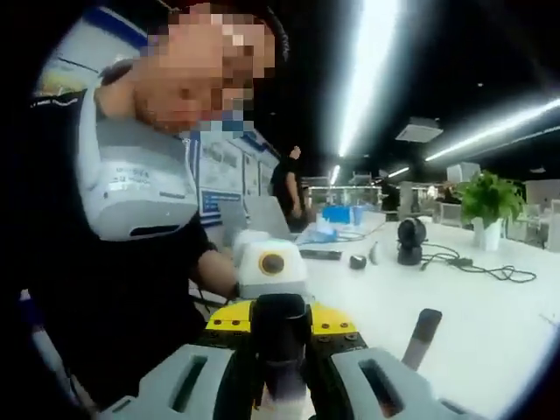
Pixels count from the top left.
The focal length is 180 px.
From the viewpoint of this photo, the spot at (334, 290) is 0.367 metres away.
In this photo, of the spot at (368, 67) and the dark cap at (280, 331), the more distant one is the spot at (368, 67).
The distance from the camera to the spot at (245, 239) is 0.217 metres.
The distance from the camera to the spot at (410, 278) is 0.363 metres.
